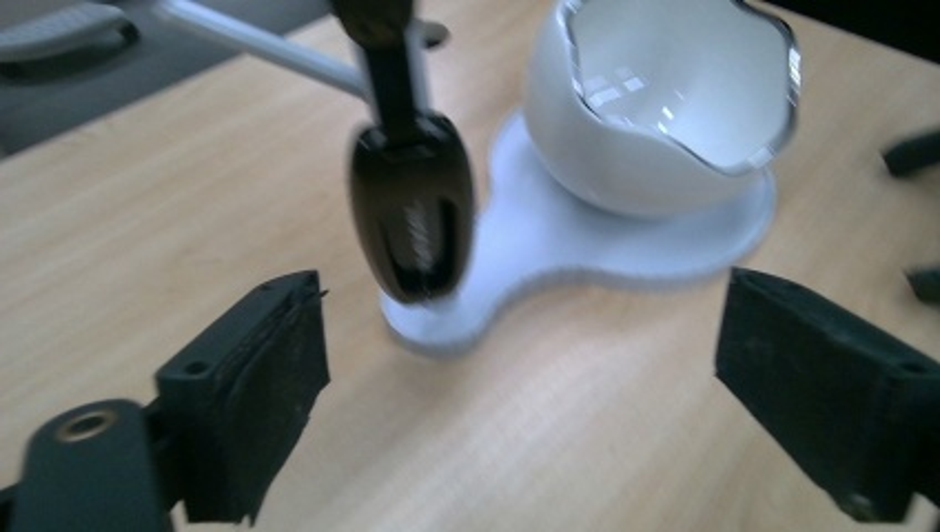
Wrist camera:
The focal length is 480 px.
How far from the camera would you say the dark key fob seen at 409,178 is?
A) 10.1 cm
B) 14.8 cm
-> B)
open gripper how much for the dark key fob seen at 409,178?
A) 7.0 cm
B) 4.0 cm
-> B)
